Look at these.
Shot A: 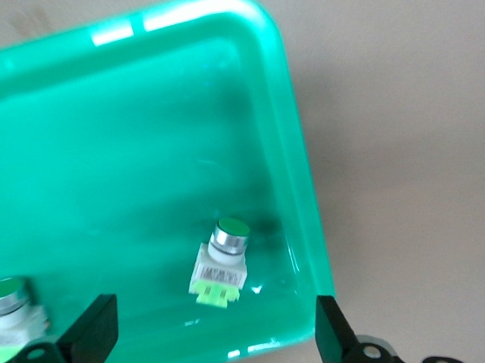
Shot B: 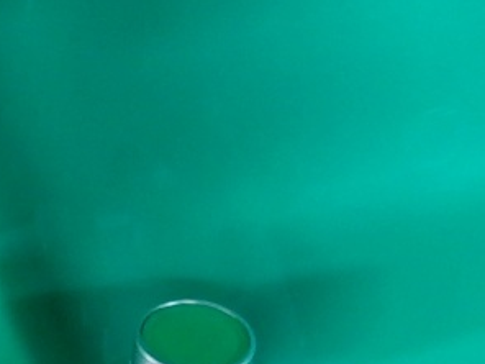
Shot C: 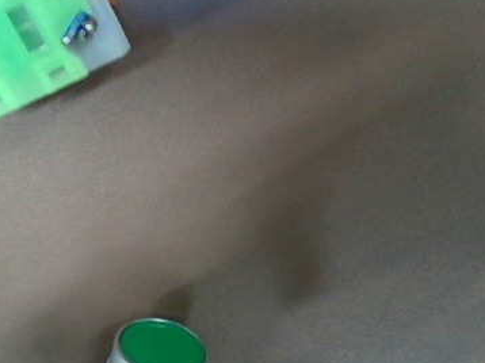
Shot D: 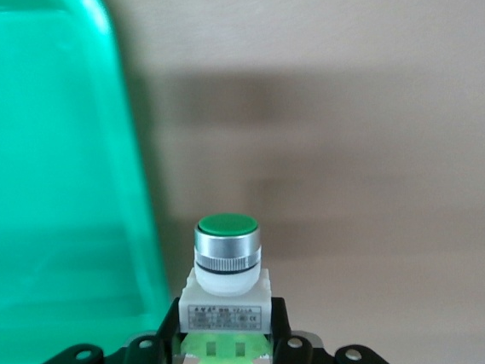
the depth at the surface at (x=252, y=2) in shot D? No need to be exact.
18 cm.
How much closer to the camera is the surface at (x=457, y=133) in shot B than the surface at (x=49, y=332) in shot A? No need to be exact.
13 cm.
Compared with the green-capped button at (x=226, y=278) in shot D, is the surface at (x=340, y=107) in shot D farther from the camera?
Yes.
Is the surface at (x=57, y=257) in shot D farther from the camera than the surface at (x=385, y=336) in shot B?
Yes.
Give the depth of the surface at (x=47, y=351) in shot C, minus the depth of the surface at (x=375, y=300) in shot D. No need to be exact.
-11 cm.
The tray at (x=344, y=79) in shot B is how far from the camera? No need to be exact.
14 cm.
